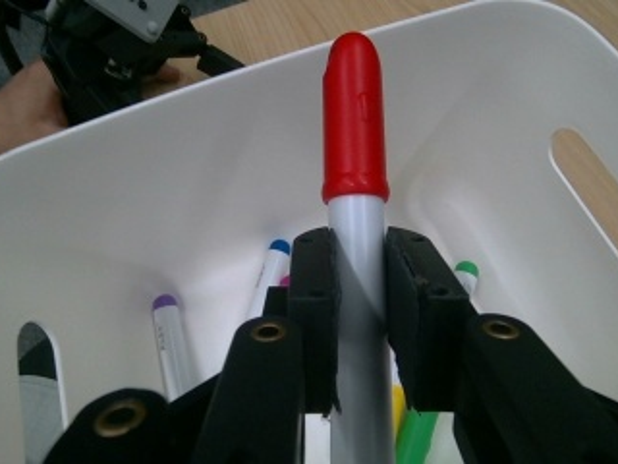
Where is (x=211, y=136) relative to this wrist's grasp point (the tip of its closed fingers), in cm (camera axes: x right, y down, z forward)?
(-5.5, -4.9, 7.5)

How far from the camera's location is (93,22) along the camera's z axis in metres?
0.230

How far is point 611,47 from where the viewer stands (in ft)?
0.512

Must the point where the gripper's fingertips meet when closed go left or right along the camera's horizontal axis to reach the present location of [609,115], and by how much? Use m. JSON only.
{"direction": "right", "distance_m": 0.110}

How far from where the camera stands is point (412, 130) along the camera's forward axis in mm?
236

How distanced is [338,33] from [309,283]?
0.346 m

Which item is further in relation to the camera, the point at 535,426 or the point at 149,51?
the point at 149,51

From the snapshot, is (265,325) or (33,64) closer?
(265,325)

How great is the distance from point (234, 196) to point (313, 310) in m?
0.164

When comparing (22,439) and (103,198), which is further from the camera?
(103,198)

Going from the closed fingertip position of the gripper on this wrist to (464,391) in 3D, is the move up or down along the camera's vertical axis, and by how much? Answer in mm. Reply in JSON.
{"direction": "down", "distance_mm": 22}

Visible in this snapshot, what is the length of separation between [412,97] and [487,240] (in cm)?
11.1

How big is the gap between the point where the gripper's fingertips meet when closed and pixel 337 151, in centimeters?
2.9

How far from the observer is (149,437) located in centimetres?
5.4

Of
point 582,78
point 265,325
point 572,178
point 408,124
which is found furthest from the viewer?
point 572,178

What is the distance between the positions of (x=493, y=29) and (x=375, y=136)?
4.48 inches

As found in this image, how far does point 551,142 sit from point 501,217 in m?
0.063

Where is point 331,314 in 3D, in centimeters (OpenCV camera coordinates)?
(0.4, 1.5, 7.6)

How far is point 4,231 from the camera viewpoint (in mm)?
169

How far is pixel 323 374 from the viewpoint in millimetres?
77

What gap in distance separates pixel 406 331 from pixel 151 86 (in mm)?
283

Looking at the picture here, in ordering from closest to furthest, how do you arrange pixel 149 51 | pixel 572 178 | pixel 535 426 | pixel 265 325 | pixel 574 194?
pixel 535 426, pixel 265 325, pixel 574 194, pixel 149 51, pixel 572 178

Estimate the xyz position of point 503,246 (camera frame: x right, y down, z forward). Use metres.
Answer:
(0.122, 0.009, 0.260)

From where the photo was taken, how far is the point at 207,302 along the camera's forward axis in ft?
0.901

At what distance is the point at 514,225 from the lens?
0.246 metres

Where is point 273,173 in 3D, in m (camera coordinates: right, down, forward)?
(-0.019, -0.031, 0.225)

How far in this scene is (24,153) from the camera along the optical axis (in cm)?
15.6
